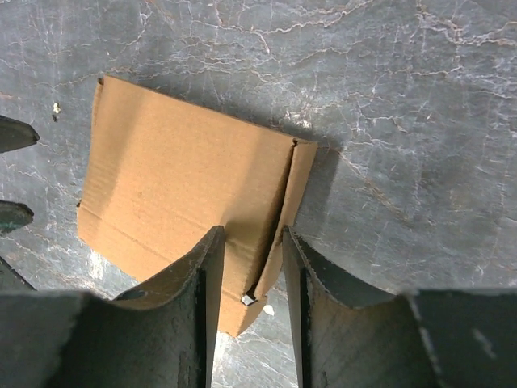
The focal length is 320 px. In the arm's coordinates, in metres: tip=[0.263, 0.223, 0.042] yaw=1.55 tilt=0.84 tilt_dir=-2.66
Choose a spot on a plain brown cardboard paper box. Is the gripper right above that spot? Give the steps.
Plain brown cardboard paper box: at (178, 169)
Spot straight below the gripper: (252, 233)
Gap right in the image ~ -0.041 m
Gap up in the image ~ 0.028 m
Image right, in the arm's axes = (cos(yaw), sin(yaw)) = (cos(1.55), sin(1.55)) = (0.021, 1.000)
Image up, in the arm's axes = (-sin(yaw), cos(yaw)) = (-1.000, 0.021)
Move = gap right * image right + gap up * image up = -0.041 * (0.021, 1.000) + 0.028 * (-1.000, 0.021) = (-0.029, -0.040) m
Target = tip + move = (0.263, 0.223) + (-0.029, -0.040) = (0.234, 0.183) m
Length of the move = sqrt((-0.029)**2 + (-0.040)**2) = 0.049 m
Lined up (within 0.02 m)? 0.049 >= 0.02, so no
